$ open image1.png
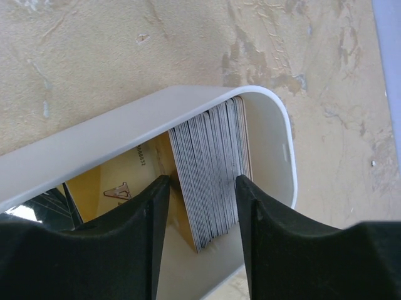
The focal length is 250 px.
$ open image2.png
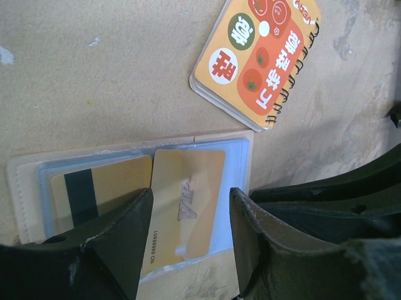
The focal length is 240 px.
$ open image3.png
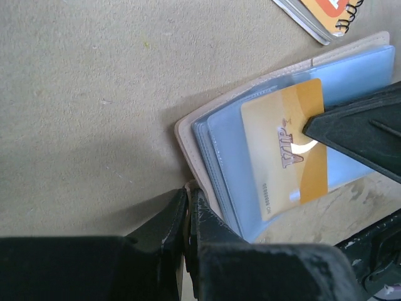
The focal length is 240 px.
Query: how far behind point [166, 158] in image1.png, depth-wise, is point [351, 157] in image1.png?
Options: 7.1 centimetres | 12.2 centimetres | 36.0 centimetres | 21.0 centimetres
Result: 21.0 centimetres
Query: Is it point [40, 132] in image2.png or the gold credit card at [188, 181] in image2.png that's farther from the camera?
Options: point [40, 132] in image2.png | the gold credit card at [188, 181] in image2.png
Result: the gold credit card at [188, 181] in image2.png
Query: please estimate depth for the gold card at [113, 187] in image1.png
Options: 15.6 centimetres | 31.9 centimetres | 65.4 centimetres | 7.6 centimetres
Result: 15.6 centimetres
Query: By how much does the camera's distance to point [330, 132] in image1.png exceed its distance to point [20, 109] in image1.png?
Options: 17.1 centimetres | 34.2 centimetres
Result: 17.1 centimetres
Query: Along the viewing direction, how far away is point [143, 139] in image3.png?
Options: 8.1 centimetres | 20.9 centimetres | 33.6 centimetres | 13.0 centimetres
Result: 13.0 centimetres
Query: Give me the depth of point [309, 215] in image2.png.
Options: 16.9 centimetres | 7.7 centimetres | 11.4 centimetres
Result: 16.9 centimetres
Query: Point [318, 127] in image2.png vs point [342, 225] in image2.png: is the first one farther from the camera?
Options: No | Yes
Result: Yes
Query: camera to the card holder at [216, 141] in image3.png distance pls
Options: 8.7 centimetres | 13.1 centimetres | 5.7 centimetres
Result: 13.1 centimetres
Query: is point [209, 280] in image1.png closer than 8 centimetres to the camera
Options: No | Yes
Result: No
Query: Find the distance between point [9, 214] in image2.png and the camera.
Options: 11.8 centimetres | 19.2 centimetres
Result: 11.8 centimetres
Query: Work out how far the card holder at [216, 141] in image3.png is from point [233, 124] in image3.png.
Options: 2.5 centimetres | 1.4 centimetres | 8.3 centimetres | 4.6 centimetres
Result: 1.4 centimetres
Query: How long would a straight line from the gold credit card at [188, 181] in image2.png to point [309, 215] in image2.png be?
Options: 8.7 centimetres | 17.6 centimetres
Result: 8.7 centimetres
